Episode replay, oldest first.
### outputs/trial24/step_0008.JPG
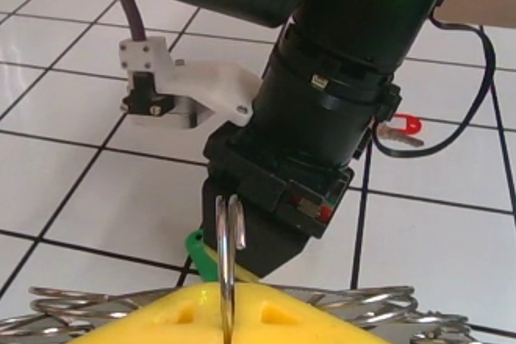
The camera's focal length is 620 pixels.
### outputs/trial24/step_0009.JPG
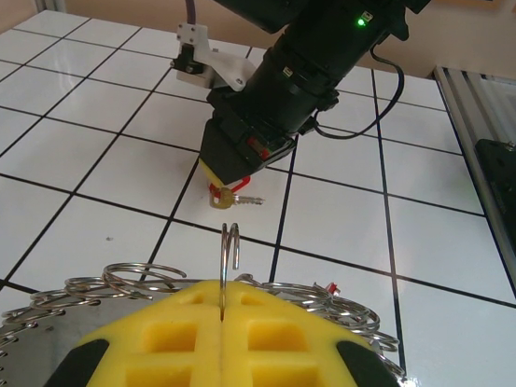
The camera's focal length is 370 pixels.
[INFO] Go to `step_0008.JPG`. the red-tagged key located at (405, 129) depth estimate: 0.49 m
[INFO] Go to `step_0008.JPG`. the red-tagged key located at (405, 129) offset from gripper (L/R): 0.14 m right
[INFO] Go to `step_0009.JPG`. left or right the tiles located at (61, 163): left
